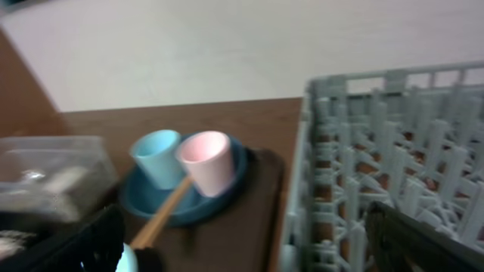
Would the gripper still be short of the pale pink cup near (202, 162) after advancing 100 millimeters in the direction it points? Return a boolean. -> True
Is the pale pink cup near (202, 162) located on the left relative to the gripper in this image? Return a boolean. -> True
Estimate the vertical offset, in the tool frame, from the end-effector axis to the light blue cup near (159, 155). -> Down 4.4 inches
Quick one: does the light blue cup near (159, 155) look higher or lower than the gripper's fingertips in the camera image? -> Higher
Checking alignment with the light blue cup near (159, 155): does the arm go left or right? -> Left
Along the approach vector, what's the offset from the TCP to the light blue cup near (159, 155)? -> About 9.9 inches
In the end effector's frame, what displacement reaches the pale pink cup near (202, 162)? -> Left 2.0 inches, down 3.9 inches and forward 8.4 inches
